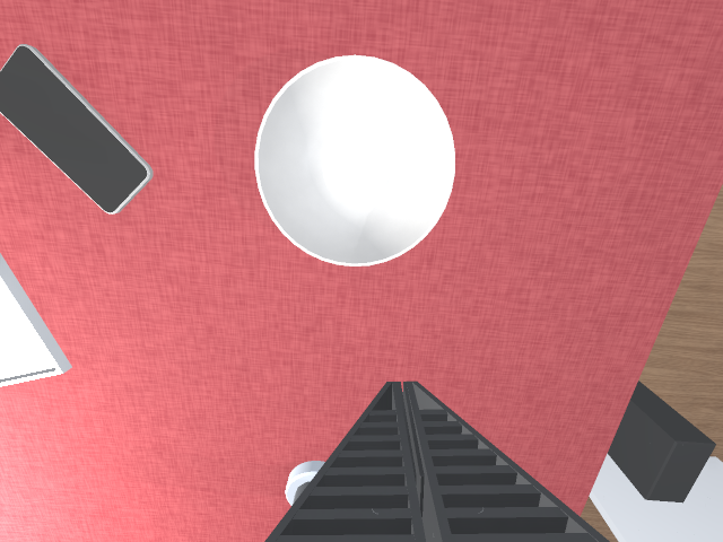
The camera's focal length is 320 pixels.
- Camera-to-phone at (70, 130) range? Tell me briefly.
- Its depth is about 31.4 centimeters.
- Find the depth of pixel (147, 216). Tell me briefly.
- Estimated at 34.8 centimeters.
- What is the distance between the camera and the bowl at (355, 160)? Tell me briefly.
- Maybe 32.0 centimeters.
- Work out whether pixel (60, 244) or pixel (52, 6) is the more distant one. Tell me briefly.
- The more distant is pixel (60, 244).
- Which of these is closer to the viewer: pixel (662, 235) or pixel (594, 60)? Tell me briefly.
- Should be pixel (594, 60).
